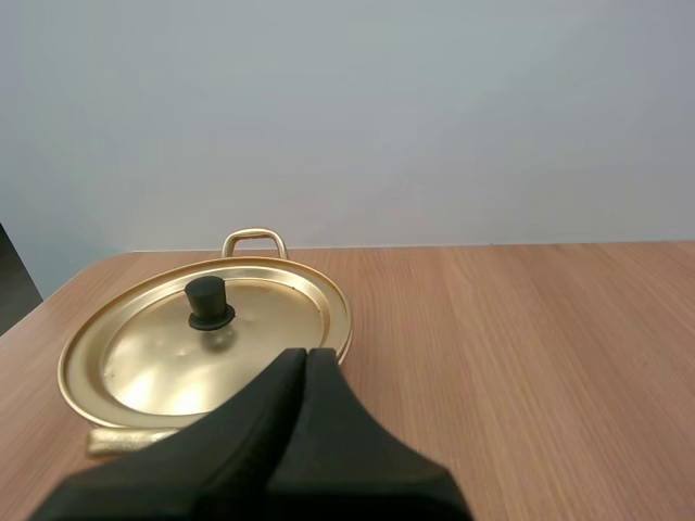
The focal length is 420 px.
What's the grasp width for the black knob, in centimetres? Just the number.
2
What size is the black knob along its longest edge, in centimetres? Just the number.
3
